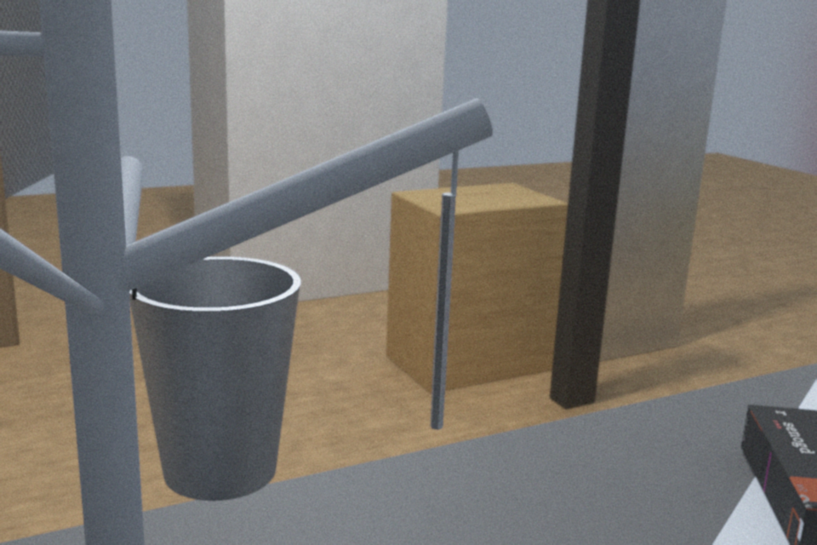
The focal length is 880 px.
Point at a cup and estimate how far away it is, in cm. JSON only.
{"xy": [217, 371], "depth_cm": 37.1}
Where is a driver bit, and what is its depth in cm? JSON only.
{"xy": [442, 309], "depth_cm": 27.0}
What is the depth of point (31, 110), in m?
4.644
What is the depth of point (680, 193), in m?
2.647
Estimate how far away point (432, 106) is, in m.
3.123
